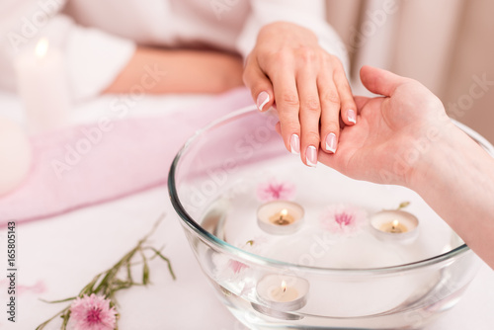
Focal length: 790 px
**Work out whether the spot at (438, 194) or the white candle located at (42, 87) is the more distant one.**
the white candle located at (42, 87)

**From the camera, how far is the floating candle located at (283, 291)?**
approx. 61.5 cm

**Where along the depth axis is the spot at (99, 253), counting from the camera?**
approx. 74.7 cm

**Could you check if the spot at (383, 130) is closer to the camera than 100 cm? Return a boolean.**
true

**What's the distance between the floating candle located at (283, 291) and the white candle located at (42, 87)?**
approx. 44.6 cm

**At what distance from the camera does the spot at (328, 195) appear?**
approx. 75.4 cm

